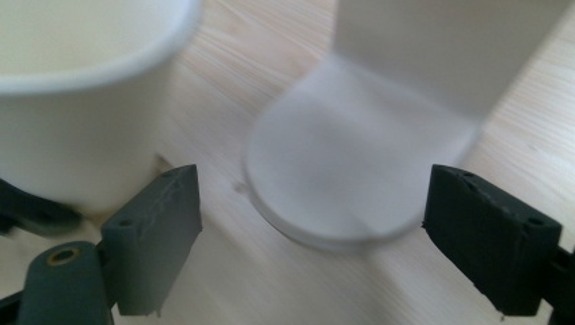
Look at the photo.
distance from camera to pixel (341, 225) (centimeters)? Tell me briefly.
From where the picture was taken, pixel (341, 225) is about 13.9 centimeters away.
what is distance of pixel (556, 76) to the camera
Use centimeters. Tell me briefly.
From the viewpoint of this photo, pixel (556, 76) is 20.1 centimeters away.
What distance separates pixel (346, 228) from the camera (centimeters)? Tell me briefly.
The camera sees pixel (346, 228) at a depth of 13.9 centimeters.
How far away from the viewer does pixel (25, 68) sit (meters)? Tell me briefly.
Pixel (25, 68) lies at roughly 0.121 meters from the camera.
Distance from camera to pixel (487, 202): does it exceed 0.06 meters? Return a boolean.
true
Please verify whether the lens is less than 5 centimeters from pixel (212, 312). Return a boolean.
false
